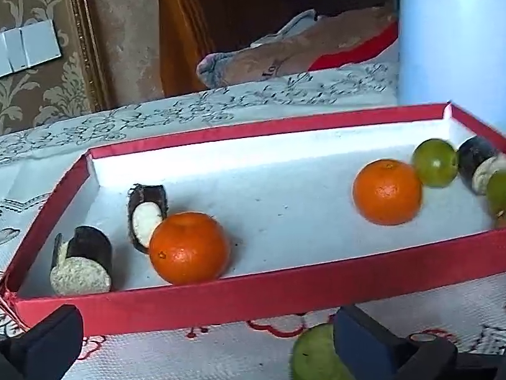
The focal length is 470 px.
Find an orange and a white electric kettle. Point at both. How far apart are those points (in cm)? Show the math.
Orange: at (387, 191), depth ≈ 25.4 cm
White electric kettle: at (470, 45), depth ≈ 36.4 cm
Gap in the image plane ≈ 19.4 cm
Depth gap = 36.4 - 25.4 = 11.0 cm
Distance = sqrt(gap in the image plane^2 + depth gap^2) = sqrt(19.4^2 + 11.0^2) = 22.3 cm
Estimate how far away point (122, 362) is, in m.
0.206
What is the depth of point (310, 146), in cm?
36.9
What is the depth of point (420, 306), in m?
0.205
